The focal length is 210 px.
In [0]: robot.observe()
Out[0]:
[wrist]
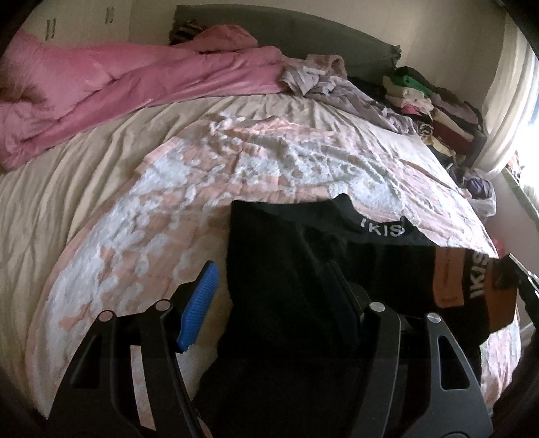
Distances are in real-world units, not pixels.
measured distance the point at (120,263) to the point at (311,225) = 9 inches.
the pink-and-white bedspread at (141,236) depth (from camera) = 8 inches.
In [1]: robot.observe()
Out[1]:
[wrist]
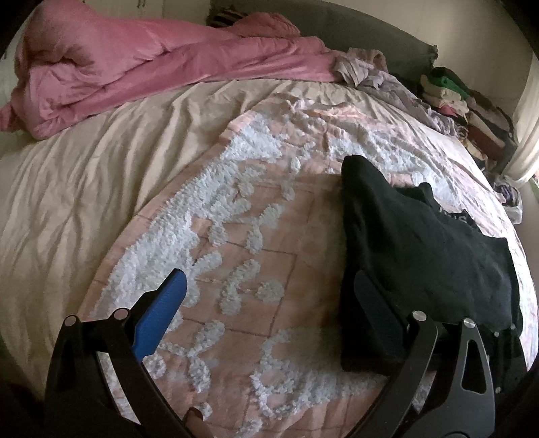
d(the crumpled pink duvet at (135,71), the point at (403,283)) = 27 inches.
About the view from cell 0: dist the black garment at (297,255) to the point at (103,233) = 9 inches.
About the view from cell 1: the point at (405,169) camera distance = 12 inches.
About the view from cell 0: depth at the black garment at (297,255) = 8 inches.
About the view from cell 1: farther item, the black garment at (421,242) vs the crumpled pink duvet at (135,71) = The crumpled pink duvet.
